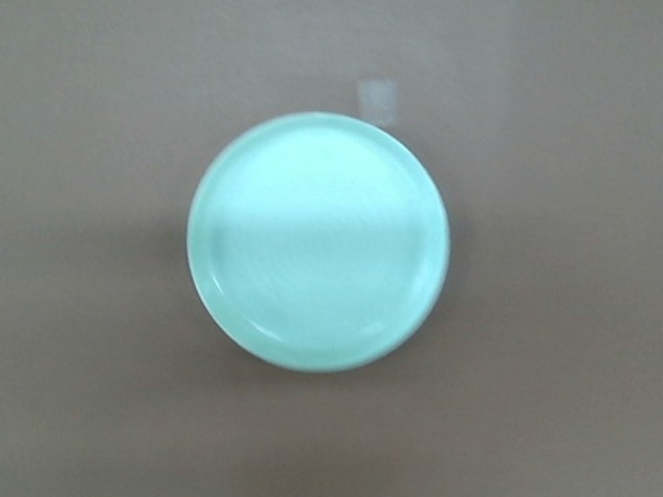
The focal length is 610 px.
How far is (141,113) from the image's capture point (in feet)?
1.41

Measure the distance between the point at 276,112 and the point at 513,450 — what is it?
32.8cm

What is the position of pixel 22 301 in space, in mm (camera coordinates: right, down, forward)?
(-234, 40, 452)

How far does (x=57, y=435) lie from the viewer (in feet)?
1.55

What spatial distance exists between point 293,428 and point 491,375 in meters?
0.16

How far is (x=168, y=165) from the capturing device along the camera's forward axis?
0.44 meters

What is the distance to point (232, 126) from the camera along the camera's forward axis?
0.43m

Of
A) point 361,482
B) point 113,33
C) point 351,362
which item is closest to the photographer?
point 113,33

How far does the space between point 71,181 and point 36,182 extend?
25mm

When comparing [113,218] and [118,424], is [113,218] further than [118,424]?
No

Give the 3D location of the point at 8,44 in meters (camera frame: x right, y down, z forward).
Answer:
(-0.219, -0.138, 0.418)

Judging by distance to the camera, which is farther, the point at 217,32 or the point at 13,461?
the point at 13,461

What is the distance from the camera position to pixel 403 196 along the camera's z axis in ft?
1.47

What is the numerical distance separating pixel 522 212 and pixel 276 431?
256 millimetres

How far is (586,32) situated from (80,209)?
1.236 feet

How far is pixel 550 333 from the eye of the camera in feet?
1.55

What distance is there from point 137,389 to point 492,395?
28.4 cm

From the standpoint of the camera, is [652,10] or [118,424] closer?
[652,10]

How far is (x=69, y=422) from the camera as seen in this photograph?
47.2cm

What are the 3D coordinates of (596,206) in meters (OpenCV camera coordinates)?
(0.195, -0.031, 0.455)

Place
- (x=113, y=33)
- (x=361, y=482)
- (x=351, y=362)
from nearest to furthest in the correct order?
(x=113, y=33), (x=351, y=362), (x=361, y=482)

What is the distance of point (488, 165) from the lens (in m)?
0.45

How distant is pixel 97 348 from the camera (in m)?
0.46
